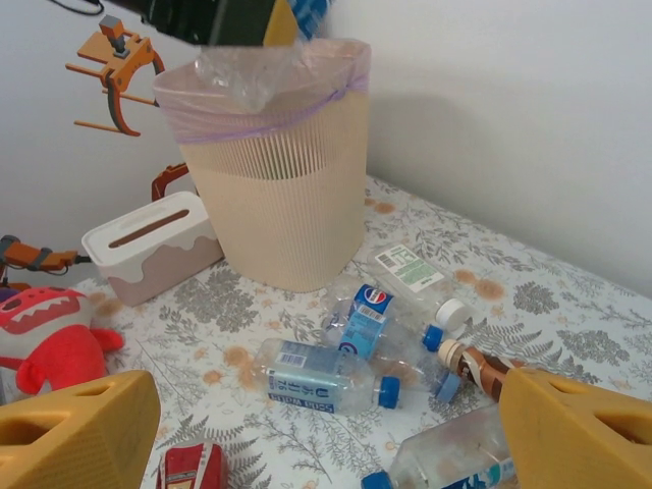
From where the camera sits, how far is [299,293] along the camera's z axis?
60.3 cm

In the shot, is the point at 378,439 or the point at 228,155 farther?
the point at 228,155

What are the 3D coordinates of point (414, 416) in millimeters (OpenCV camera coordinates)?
(95, 187, 434)

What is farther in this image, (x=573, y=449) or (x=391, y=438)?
(x=391, y=438)

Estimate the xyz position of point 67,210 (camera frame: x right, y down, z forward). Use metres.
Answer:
(-0.447, -0.057, 0.686)

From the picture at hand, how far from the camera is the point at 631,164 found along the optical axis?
524mm

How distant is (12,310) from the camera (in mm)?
490

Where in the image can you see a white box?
(152, 245)

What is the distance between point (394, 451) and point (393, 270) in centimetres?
23.6

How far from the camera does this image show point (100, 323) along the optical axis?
59.1cm

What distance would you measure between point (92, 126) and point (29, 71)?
108 mm

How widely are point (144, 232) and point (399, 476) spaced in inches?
19.67

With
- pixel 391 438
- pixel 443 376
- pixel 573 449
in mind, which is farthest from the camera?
pixel 443 376

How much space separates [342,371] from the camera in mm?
428

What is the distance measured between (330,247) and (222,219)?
0.16 m

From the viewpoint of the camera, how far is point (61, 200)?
672 mm

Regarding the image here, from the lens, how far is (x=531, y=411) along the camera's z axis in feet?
0.27

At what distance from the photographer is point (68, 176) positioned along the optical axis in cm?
66.4
